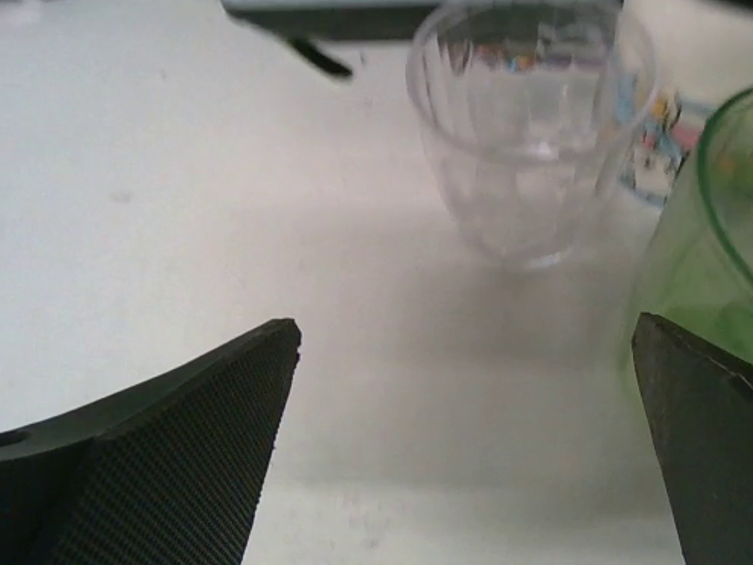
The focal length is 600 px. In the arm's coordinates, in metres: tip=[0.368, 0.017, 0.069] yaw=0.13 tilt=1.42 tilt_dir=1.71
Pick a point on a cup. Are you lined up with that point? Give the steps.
Cup: at (530, 91)
Spot straight below the gripper: (460, 410)
Gap right in the image ≈ 0.029 m
Gap up in the image ≈ 0.111 m
Image right, in the arm's axes = (cos(yaw), sin(yaw)) = (cos(0.13), sin(0.13)) = (0.992, 0.130)
Image up, in the arm's axes = (-sin(yaw), cos(yaw)) = (-0.130, 0.992)
Move = gap right × image right + gap up × image up = 0.029 × (0.992, 0.130) + 0.111 × (-0.130, 0.992) = (0.014, 0.114) m
Target = tip + move = (0.368, 0.017) + (0.014, 0.114) = (0.382, 0.131) m
Distance to move = √(0.014² + 0.114²) = 0.115 m
Lined up (within 0.02 m)? 0.115 ≥ 0.02, so no
